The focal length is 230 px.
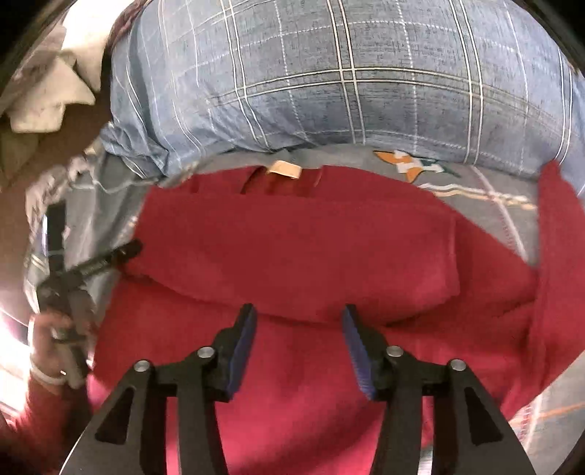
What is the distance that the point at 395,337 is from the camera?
4.68 inches

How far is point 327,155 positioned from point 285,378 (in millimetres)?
265

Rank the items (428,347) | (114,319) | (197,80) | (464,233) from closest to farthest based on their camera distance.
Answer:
(428,347)
(464,233)
(114,319)
(197,80)

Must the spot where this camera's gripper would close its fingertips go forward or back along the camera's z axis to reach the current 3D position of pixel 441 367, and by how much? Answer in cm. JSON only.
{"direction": "back", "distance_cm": 6.6}

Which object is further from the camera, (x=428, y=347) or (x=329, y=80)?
(x=329, y=80)

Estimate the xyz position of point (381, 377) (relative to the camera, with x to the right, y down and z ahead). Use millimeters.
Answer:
(29, 44, 64)

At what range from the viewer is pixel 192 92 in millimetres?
305

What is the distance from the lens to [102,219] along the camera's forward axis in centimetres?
33.7

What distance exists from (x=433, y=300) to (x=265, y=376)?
0.120m

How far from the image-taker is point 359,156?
0.268 meters

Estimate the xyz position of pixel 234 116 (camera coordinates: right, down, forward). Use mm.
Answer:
(-100, -213, 314)

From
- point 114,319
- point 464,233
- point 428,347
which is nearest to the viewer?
point 428,347

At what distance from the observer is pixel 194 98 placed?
1.024ft

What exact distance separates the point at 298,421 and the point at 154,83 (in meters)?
0.581

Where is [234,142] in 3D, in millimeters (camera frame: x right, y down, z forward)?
(-107, -183, 353)

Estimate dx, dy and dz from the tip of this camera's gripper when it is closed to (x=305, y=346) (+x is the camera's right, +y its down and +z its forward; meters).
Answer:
(0.005, 0.027, 0.008)

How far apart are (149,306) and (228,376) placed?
0.185m

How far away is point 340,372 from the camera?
0.396 ft

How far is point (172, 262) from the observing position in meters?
0.213

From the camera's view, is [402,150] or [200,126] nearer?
[402,150]

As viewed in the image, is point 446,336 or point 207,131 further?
point 207,131

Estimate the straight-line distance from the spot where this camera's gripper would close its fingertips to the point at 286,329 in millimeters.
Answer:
29

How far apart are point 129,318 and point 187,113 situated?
36.1 centimetres

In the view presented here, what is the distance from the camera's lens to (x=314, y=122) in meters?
0.282

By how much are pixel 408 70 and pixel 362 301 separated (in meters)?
0.259

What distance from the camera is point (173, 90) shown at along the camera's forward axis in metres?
0.312

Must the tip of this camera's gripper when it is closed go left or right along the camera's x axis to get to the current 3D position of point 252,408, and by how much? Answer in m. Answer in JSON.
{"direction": "left", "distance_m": 0.030}
